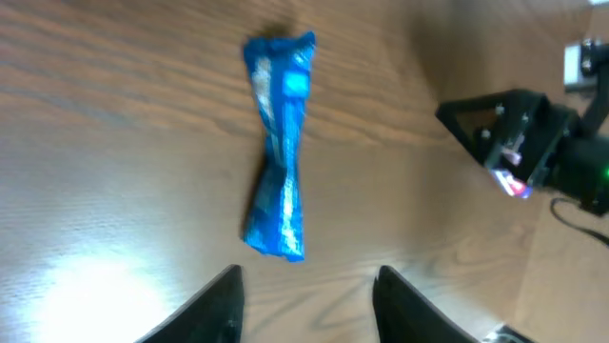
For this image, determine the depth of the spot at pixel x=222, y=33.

Approximately 24.5 centimeters

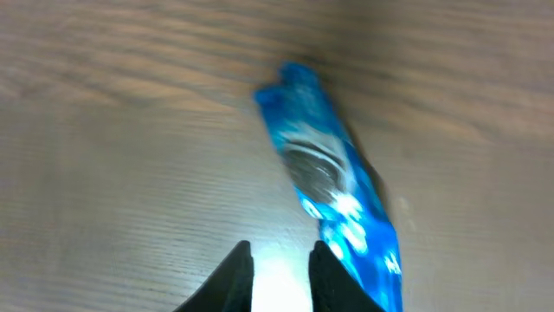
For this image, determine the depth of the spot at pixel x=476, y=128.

Approximately 20.1 centimeters

